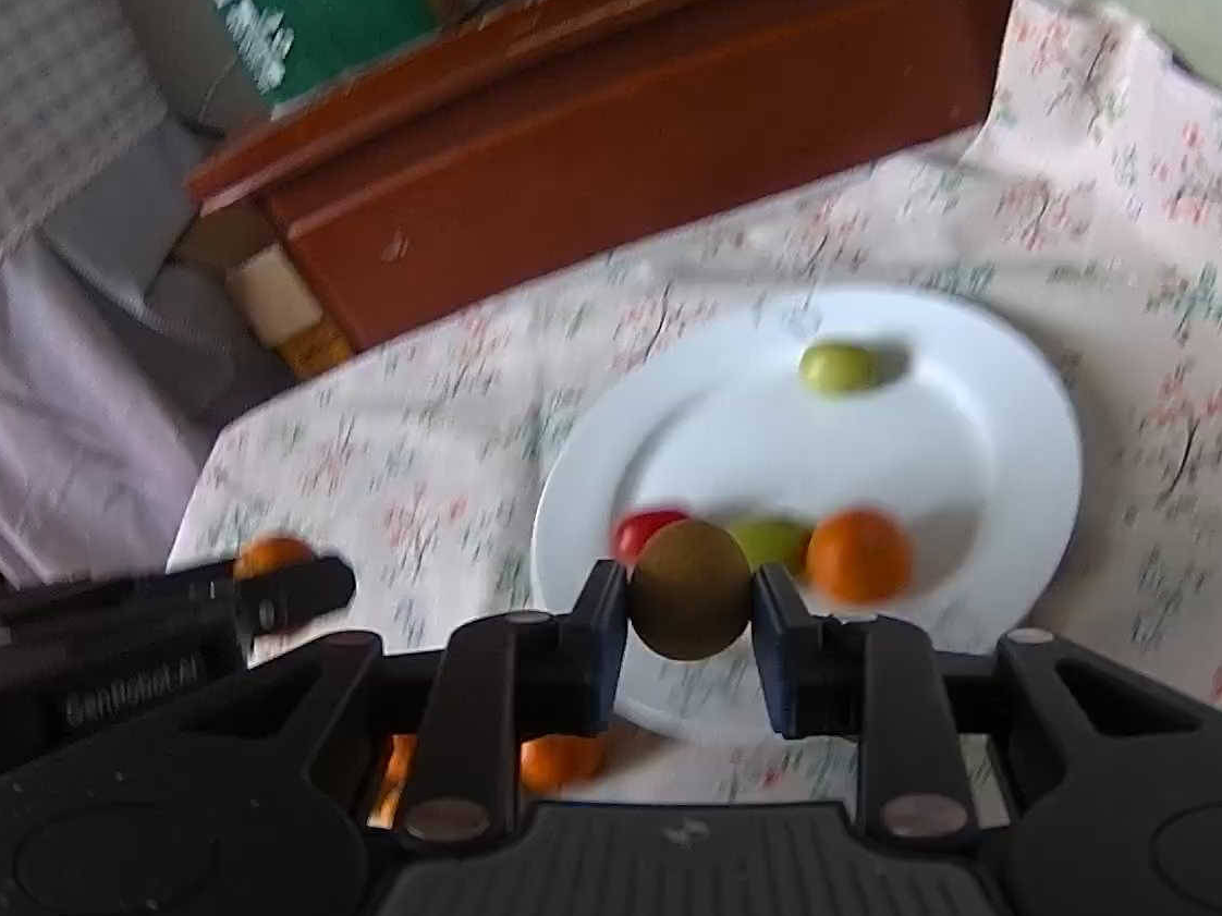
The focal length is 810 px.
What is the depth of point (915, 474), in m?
0.280
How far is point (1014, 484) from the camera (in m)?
0.253
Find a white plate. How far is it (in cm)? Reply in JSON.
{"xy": [969, 447], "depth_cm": 27.8}
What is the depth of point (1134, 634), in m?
0.206
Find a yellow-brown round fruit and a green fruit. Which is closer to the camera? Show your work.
Yellow-brown round fruit: pixel (692, 570), depth ≈ 13.6 cm
Green fruit: pixel (836, 368), depth ≈ 31.0 cm
Depths: 13.6 < 31.0
Answer: yellow-brown round fruit
